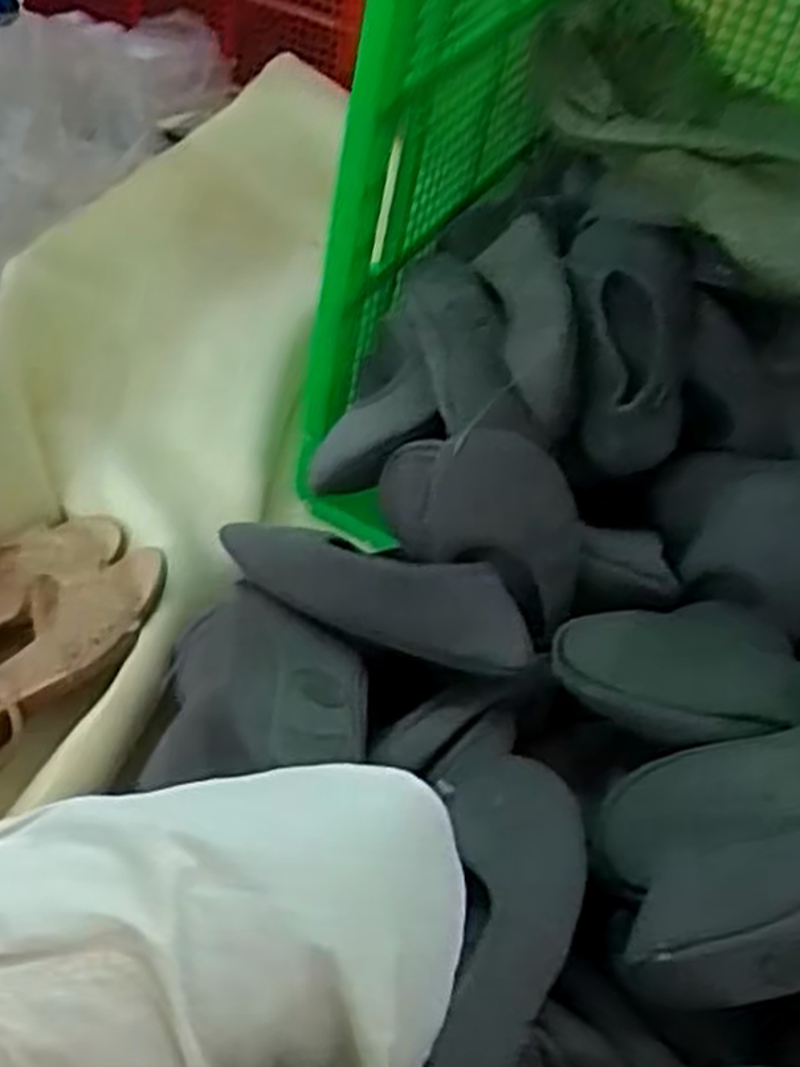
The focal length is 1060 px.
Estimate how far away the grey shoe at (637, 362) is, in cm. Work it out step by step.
Edge pixels: (620, 220), (634, 474)
Actual size across the line of sight ≈ 20.2 cm
Apparent size = √((634 − 620)² + (474 − 220)²) = 254 px
Depth = focal length × actual size ÷ apparent size = 1060 × 20.2 ÷ 254 = 84.3 cm
